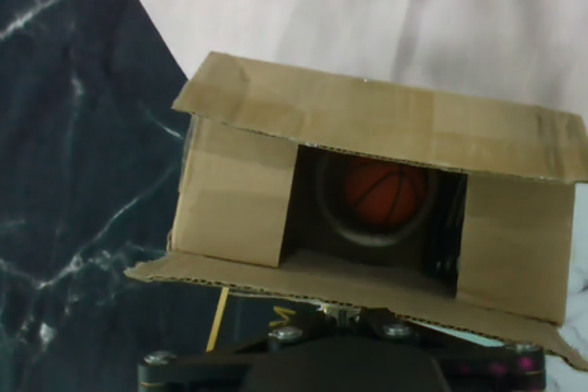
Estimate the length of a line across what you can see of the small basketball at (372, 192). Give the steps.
True size ~ 5.4 cm
Opposite edges: (344, 188), (423, 201)
Size in pixels = sqrt((423 - 344)**2 + (201 - 188)**2) = 80 px
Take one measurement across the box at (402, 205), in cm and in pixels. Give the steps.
True size ~ 21.2 cm
Opposite edges: (185, 161), (570, 240)
Size in pixels = sqrt((570 - 185)**2 + (240 - 161)**2) = 393 px
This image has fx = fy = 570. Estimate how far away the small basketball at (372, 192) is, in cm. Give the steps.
Distance = focal length * true size / size in pixels = 570 * 5.4 / 80 = 38.5 cm
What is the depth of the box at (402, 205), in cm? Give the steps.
Distance = focal length * true size / size in pixels = 570 * 21.2 / 393 = 30.7 cm
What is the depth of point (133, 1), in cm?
45.4
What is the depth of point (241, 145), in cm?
30.7
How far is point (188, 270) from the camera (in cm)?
28.8
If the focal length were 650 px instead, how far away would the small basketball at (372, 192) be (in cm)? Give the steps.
Distance = focal length * true size / size in pixels = 650 * 5.4 / 80 = 43.9 cm
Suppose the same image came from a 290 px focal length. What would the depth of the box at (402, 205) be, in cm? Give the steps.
Distance = focal length * true size / size in pixels = 290 * 21.2 / 393 = 15.6 cm
